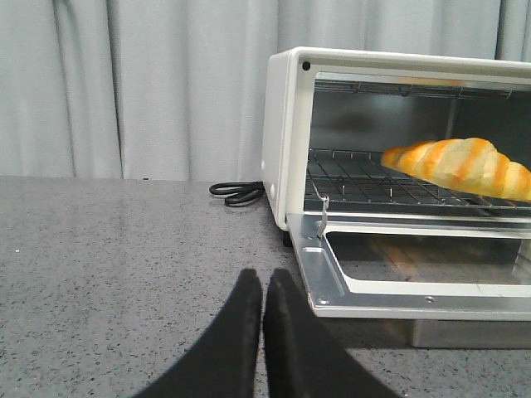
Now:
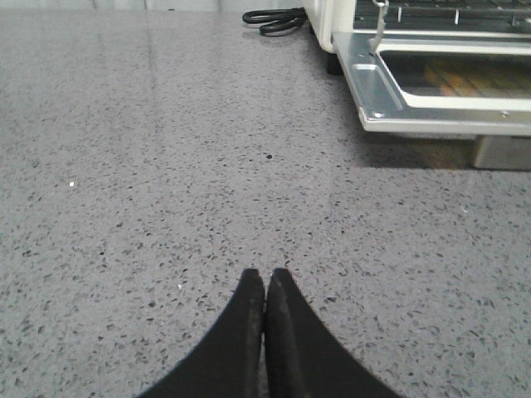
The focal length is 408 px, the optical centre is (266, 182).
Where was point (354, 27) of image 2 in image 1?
[304, 210]
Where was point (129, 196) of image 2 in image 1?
[90, 390]
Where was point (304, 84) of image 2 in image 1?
[263, 257]
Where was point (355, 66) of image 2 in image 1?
[304, 249]
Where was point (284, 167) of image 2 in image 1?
hidden
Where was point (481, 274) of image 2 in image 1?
out of view
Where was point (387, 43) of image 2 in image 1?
[332, 225]
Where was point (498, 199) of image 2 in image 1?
[434, 380]
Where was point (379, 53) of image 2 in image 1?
[326, 235]
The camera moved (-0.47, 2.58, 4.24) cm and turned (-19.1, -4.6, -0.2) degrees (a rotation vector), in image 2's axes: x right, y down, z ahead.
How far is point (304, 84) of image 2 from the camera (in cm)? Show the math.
In image 1: (263, 257)
Lens distortion: small
Without the rotation = (263, 257) rotated by (19.1, 4.6, 0.2) degrees = (296, 120)
Disparity in y = 120 - 84 = 36 px
Pixels from centre = 120 - 182 = -62 px
Depth = (focal length * move down - pixels from centre * move ahead) / disparity = (408 * 2.58 - (-62) * 4.24) / 36 = (1052.64 - (-262.88)) / 36 = 1315.52 / 36 = 36.5 cm
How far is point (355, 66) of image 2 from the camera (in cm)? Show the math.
In image 1: (304, 249)
Lens distortion: small
Without the rotation = (304, 249) rotated by (19.1, 4.6, 0.2) degrees = (338, 112)
Disparity in y = 112 - 66 = 46 px
Pixels from centre = 112 - 182 = -70 px
Depth = (focal length * move down - pixels from centre * move ahead) / disparity = (408 * 2.58 - (-70) * 4.24) / 46 = (1052.64 - (-296.8)) / 46 = 1349.44 / 46 = 29.3 cm
